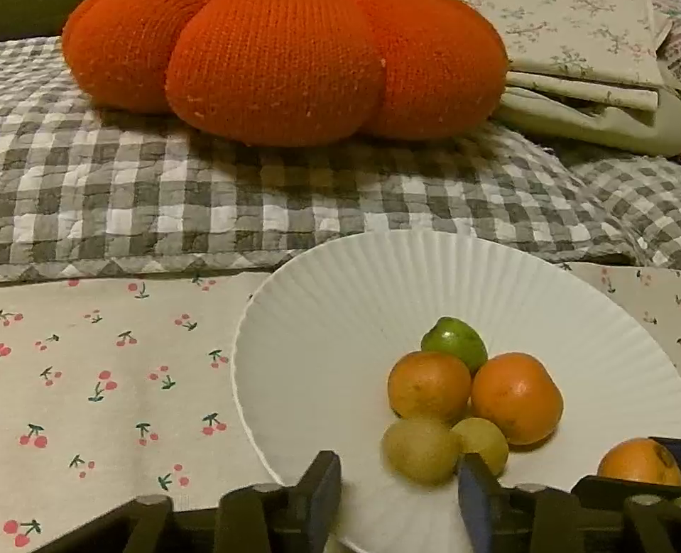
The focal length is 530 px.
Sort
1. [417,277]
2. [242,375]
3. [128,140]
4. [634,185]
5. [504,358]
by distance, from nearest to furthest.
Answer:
[242,375] < [504,358] < [417,277] < [128,140] < [634,185]

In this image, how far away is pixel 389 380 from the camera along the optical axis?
0.748 ft

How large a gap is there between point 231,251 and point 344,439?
14.0 cm

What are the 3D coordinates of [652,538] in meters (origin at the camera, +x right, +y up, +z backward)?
(0.051, -0.042, -0.068)

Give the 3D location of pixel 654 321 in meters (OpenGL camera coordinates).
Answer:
(0.223, -0.027, -0.331)

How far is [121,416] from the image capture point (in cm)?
21.5

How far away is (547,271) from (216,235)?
19.2cm

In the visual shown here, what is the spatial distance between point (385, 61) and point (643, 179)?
12.57 inches

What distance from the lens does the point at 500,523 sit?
0.097 m

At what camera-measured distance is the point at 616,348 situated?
0.253 meters

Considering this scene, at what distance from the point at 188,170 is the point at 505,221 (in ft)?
0.699

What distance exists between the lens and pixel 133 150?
12.31 inches

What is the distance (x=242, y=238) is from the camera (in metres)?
0.304

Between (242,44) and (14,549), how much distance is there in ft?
0.884

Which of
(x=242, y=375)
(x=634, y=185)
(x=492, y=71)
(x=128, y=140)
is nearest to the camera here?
(x=242, y=375)

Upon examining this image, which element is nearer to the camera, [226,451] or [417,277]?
[226,451]

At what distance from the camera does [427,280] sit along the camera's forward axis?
0.289 m

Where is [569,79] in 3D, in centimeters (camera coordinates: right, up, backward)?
(23.6, 21.7, -49.9)

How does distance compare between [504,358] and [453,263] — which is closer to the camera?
[504,358]

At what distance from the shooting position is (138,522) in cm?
8.4

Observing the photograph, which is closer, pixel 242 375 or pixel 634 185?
pixel 242 375

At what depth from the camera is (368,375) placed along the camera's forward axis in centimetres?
24.4

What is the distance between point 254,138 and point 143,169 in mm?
71
